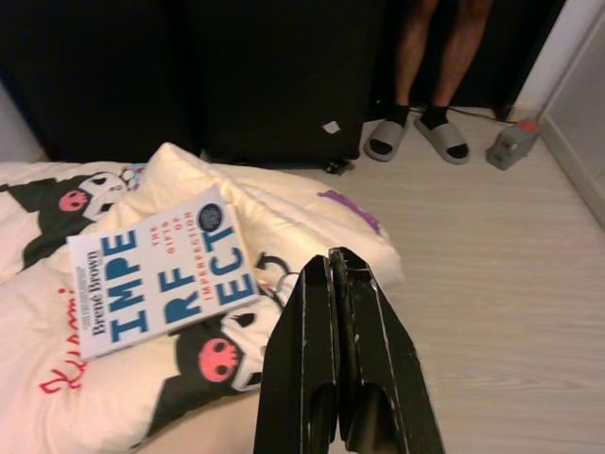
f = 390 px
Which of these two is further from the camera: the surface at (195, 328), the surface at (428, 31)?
the surface at (428, 31)

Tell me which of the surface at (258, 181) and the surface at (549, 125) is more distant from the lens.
the surface at (549, 125)

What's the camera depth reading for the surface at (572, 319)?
~91.5 cm

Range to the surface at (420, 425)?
~6.3 cm

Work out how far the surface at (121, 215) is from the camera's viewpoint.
~48.0 cm

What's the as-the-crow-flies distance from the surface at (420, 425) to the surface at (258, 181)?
~52.2 cm

